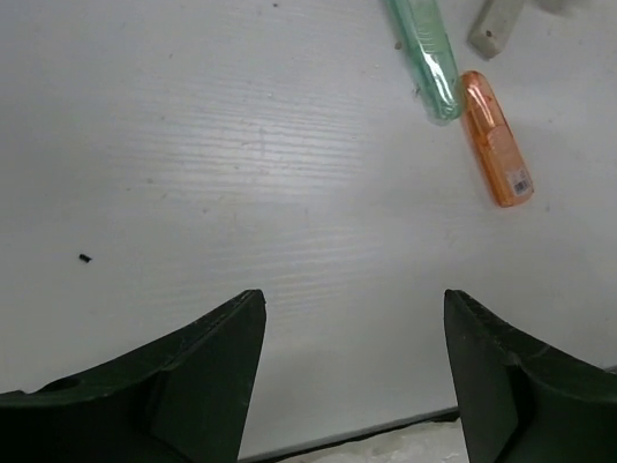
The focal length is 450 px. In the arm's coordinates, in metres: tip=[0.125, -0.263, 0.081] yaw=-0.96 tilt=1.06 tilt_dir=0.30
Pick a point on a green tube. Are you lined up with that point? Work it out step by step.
Green tube: pixel (423, 45)
Where the gripper would land if lowered vertically: (282, 297)
Gap right in the picture ≈ 0.075 m
Gap up in the picture ≈ 0.139 m
Picture right, in the arm's axes = (cos(yaw), sin(yaw)) = (cos(-0.96), sin(-0.96)) = (0.574, -0.819)
Picture up, in the arm's axes = (-sin(yaw), cos(yaw)) = (0.819, 0.574)
Move = gap right × picture right + gap up × picture up = 0.075 × (0.574, -0.819) + 0.139 × (0.819, 0.574) = (0.157, 0.018) m
Goal = tip + move = (0.125, -0.263) + (0.157, 0.018) = (0.282, -0.245) m
Length of the move = √(0.157² + 0.018²) = 0.158 m
Lined up (within 0.02 m)? 0.158 ≥ 0.02, so no
